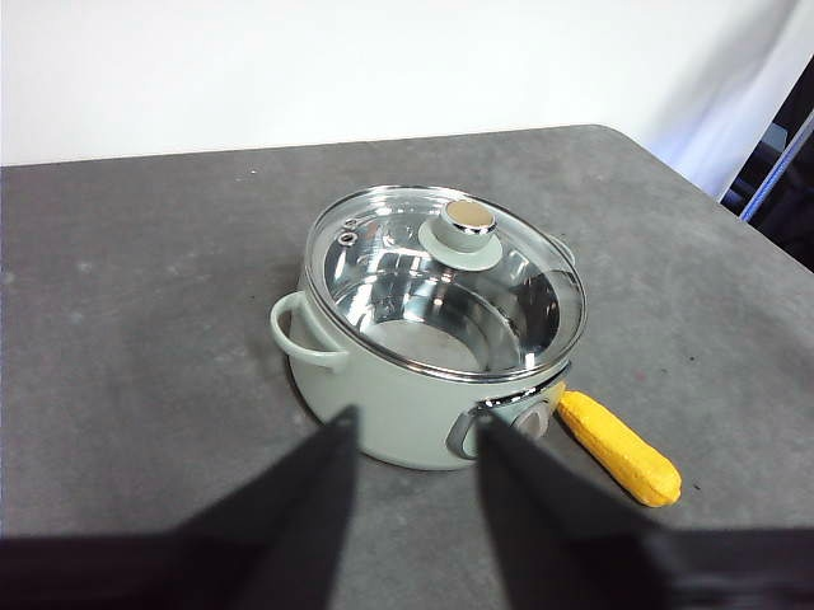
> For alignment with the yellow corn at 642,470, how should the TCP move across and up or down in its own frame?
19.4 cm to the right, then 23.6 cm down
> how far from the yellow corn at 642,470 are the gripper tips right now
~43.0 cm
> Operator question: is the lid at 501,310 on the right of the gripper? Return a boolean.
True
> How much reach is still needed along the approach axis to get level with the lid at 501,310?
~40.8 cm
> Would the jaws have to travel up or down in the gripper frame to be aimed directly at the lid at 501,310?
Down
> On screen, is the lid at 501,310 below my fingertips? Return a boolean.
False
